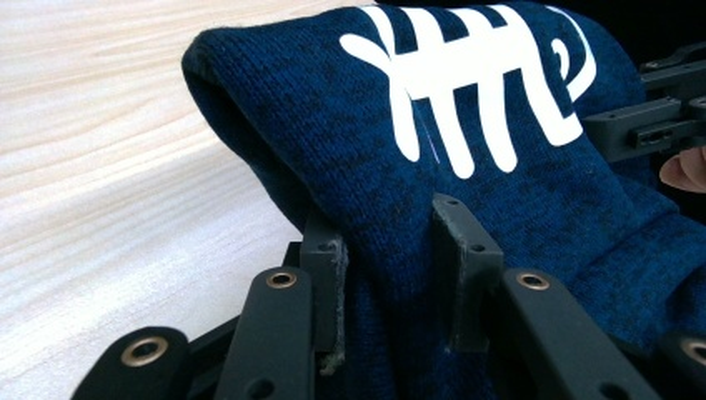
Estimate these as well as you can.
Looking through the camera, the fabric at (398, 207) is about 87 mm away.
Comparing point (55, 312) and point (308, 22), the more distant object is point (55, 312).
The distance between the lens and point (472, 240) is 77 mm.
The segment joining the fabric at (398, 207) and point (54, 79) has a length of 234 mm.
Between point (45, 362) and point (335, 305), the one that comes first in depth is point (335, 305).
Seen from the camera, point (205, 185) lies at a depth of 207 mm.
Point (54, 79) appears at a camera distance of 209 mm.
